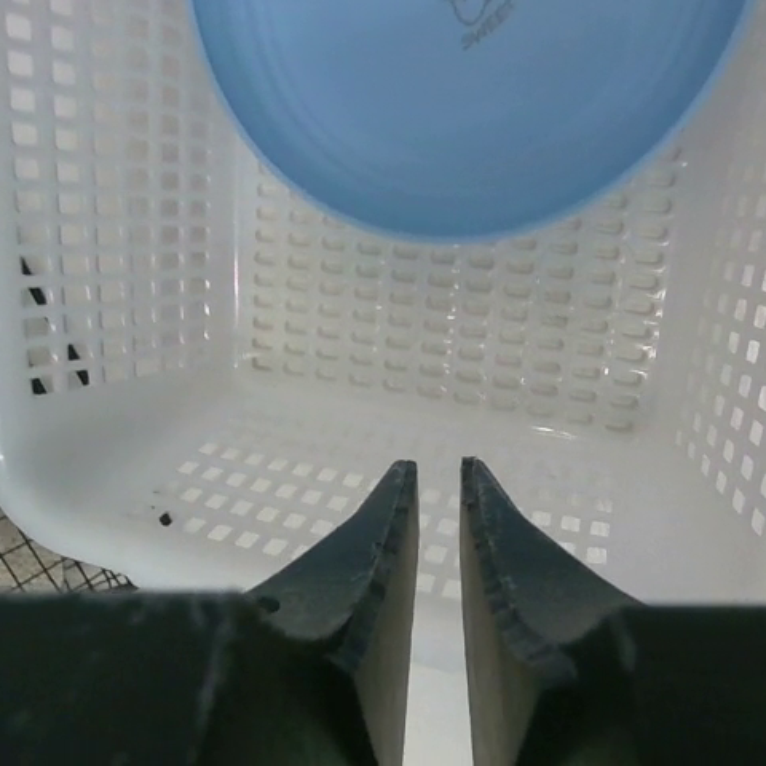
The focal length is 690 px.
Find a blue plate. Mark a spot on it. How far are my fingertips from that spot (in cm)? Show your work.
Where the fingertips would meet: at (439, 472), depth ≈ 14.9 cm
Blue plate: at (450, 118), depth ≈ 25.9 cm
Ahead = object depth - fingertip depth = 25.9 - 14.9 = 11.0 cm
Right of the fingertips ≈ 0.3 cm
Down from the fingertips ≈ -12.0 cm
Distance = √(ahead² + right² + down²) = √(11.0² + 0.3² + (-12.0)²) = 16.3 cm
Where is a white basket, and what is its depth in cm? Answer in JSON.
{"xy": [639, 351], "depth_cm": 27.2}
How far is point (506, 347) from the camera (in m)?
0.283
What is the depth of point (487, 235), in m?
0.247
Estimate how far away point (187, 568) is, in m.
0.233
